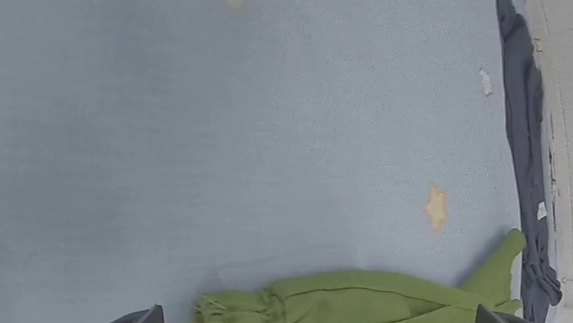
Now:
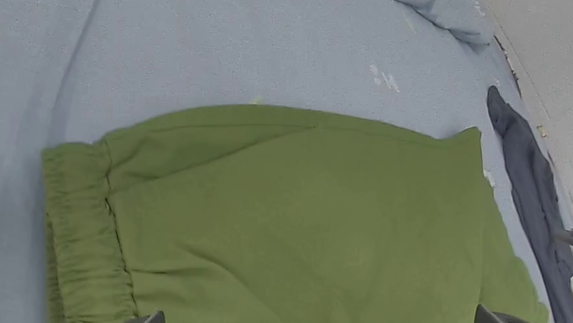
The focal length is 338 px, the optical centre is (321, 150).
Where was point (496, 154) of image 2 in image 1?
[497, 58]
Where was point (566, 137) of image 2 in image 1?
[561, 58]
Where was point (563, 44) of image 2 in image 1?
out of view
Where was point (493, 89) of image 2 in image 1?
out of view
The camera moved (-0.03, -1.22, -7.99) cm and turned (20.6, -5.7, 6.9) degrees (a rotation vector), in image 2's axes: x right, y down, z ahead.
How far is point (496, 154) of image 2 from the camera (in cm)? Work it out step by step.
In image 1: (497, 58)
Lens distortion: too large to triangulate
Depth ≈ 54.4 cm
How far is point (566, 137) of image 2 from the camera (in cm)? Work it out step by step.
In image 1: (561, 58)
Lens distortion: too large to triangulate
Depth ≈ 84.1 cm
